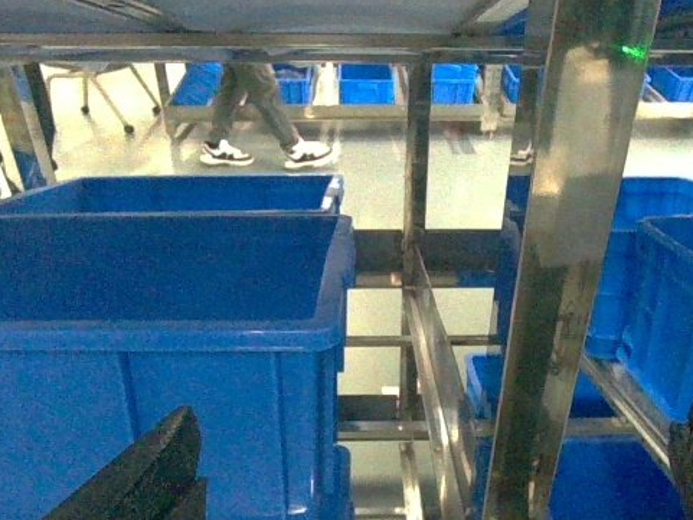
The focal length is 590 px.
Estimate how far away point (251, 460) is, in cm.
40.9
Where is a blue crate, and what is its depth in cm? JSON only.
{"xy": [35, 375], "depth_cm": 37.9}
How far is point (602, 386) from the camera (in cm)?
68.6
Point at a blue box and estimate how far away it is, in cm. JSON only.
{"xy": [163, 192], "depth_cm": 99.7}
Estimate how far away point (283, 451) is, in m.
0.41
